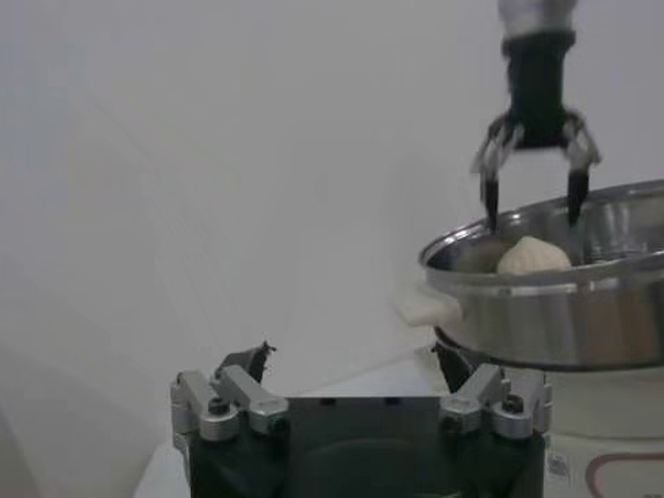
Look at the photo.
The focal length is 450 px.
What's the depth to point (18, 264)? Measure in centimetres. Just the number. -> 60.2
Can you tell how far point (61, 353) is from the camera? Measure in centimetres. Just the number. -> 62.6
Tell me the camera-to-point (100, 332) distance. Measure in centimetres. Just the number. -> 63.3
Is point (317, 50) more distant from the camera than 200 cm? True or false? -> false
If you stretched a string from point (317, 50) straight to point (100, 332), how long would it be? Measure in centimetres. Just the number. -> 51.2
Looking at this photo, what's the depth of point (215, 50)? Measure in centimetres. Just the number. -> 62.1
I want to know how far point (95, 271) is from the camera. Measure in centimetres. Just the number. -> 62.3
